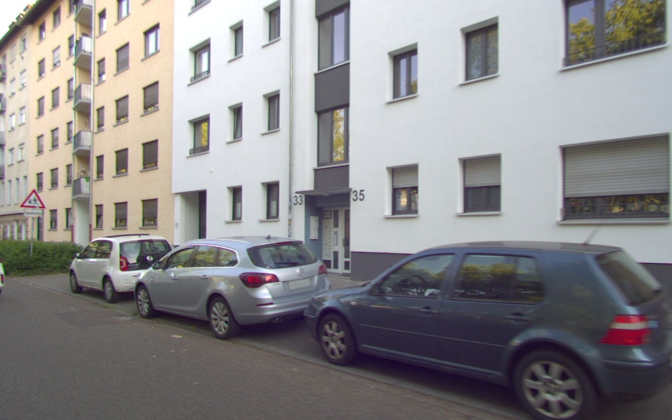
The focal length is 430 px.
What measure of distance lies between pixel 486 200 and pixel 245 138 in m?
9.23

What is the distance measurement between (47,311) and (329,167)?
7807mm

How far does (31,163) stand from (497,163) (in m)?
36.4

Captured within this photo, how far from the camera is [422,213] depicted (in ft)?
34.5

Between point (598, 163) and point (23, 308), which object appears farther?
point (23, 308)

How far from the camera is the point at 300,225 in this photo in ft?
44.5

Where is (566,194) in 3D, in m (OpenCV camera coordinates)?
(4.66, -0.31, 8.57)

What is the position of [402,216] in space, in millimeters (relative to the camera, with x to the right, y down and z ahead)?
(1702, 168, 10890)

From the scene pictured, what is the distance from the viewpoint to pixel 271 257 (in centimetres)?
679

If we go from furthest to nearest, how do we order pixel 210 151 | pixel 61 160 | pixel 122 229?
pixel 61 160, pixel 122 229, pixel 210 151

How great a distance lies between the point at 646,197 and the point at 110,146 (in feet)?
81.1

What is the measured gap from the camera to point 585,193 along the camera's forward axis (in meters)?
8.32

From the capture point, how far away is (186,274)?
7.22m

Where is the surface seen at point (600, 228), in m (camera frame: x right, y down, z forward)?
(4.96, 0.33, 7.88)

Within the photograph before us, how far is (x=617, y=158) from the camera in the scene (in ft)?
26.2

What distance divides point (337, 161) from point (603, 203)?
7329 mm

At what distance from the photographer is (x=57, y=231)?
96.9ft

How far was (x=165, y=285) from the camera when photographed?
752 centimetres

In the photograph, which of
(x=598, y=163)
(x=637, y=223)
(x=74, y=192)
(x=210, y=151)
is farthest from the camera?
(x=74, y=192)

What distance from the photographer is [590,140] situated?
809 centimetres

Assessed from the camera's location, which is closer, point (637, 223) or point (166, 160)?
point (637, 223)

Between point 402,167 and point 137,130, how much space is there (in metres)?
16.1

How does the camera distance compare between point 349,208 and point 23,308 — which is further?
point 349,208
